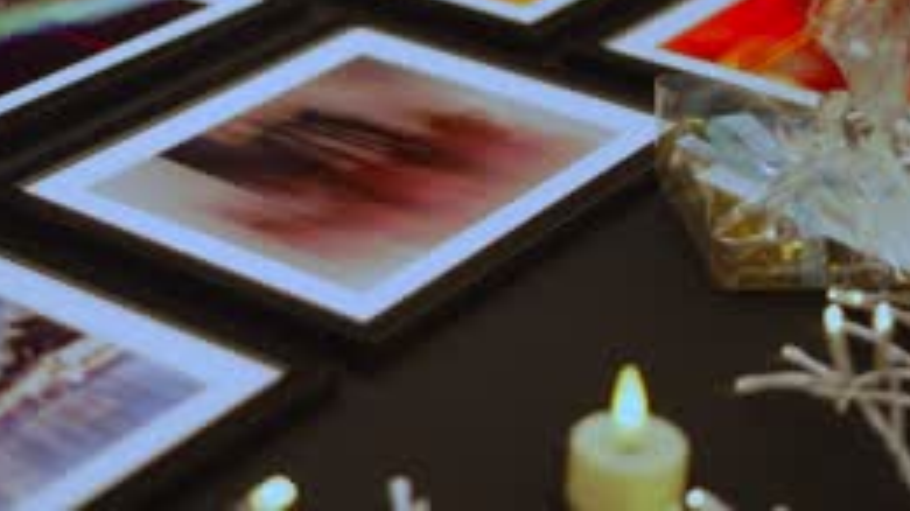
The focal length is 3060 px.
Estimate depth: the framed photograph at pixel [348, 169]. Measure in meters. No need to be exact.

1.64

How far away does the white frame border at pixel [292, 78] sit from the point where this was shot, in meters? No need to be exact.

1.73

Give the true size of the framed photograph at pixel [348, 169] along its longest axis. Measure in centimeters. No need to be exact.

33

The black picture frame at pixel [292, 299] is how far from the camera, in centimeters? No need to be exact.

152

